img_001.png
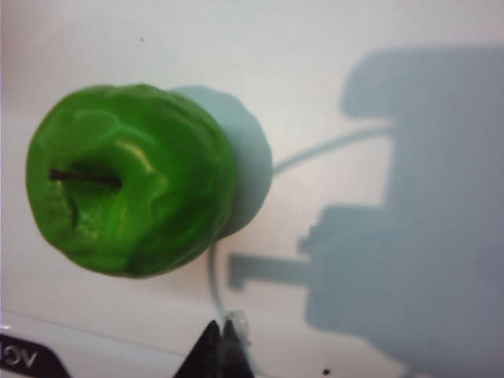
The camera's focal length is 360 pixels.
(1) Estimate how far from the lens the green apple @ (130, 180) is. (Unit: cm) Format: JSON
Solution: {"value_cm": 12.0}
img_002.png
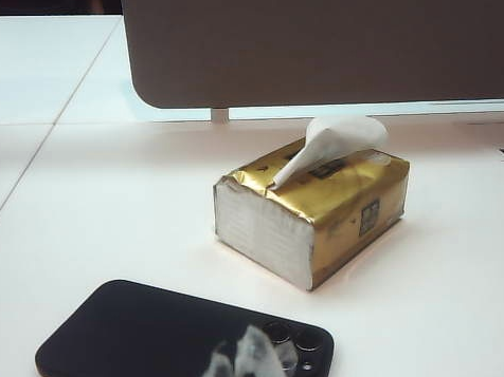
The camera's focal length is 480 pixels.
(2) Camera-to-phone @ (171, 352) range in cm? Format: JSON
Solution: {"value_cm": 27.8}
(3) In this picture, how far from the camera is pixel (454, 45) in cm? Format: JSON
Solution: {"value_cm": 59.4}
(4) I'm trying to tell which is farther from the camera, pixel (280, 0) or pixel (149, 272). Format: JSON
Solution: {"value": "pixel (280, 0)"}
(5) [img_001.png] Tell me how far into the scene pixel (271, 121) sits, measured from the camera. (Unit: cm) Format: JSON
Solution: {"value_cm": 17.5}
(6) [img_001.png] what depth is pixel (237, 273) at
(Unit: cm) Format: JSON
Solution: {"value_cm": 18.9}
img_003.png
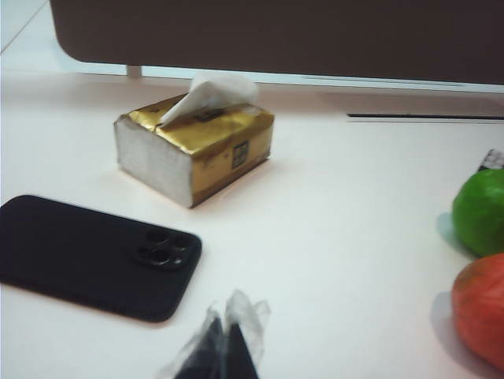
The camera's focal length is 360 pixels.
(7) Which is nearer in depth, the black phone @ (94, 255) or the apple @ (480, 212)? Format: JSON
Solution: {"value": "black phone"}
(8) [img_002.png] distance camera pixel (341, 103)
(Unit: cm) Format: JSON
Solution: {"value_cm": 61.8}
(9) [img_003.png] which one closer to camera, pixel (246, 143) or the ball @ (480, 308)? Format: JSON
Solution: {"value": "ball @ (480, 308)"}
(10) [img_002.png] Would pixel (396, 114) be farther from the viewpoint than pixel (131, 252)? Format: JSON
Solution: {"value": true}
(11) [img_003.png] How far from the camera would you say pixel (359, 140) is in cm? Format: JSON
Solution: {"value_cm": 49.9}
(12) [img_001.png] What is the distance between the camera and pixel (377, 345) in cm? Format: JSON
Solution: {"value_cm": 17.3}
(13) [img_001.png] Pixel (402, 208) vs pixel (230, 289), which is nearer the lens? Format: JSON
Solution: {"value": "pixel (402, 208)"}
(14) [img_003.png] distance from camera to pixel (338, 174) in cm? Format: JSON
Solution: {"value_cm": 41.6}
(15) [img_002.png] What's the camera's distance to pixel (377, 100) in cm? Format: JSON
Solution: {"value_cm": 62.3}
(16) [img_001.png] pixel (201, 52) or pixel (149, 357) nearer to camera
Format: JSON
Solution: {"value": "pixel (201, 52)"}
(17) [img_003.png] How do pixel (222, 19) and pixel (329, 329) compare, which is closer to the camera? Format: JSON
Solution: {"value": "pixel (329, 329)"}
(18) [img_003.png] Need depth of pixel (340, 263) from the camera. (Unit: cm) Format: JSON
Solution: {"value_cm": 29.9}
